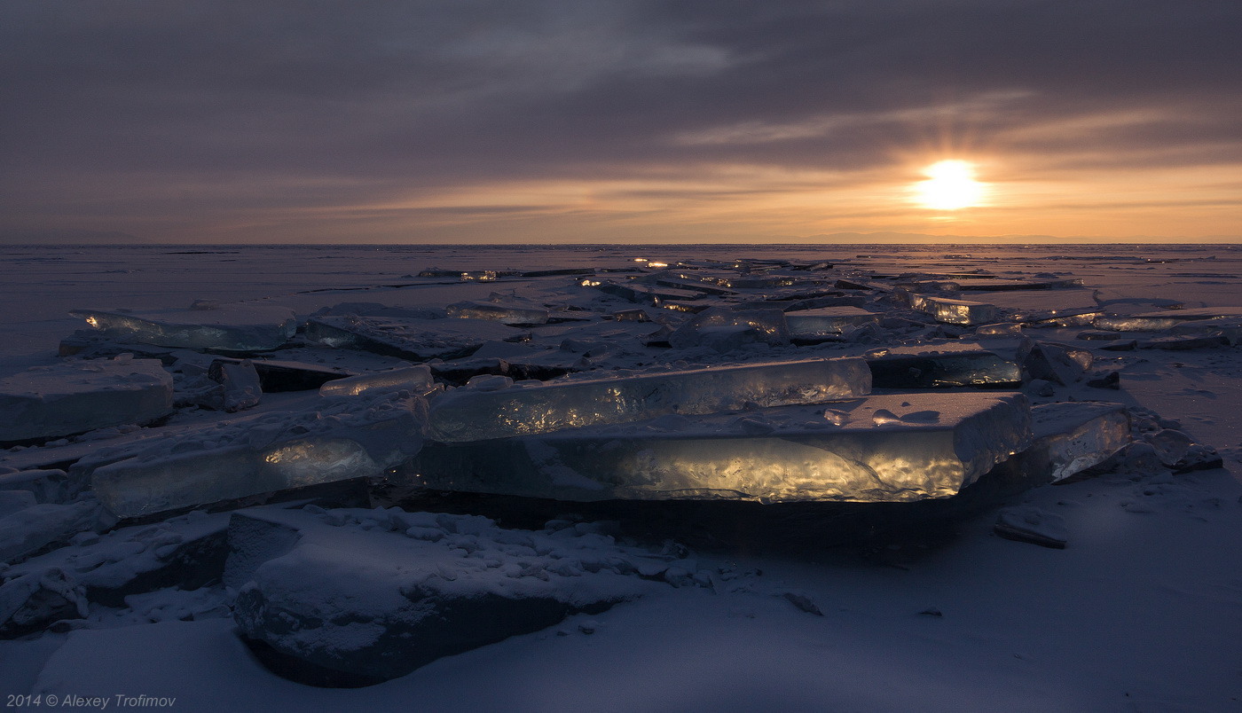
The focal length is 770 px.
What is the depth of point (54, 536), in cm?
234.0
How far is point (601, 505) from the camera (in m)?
2.54
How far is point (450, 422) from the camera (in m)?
2.67
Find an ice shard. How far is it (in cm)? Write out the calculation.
Pixel: (753, 452)
Edges: (415, 472), (1026, 437)
Size in pixels = sqrt((1026 - 415)**2 + (472 - 437)**2) = 612 px
True size ~ 185.0 cm
Distance from the camera = focal length * true size / size in pixels = 770 * 185.0 / 612 = 232.8 cm
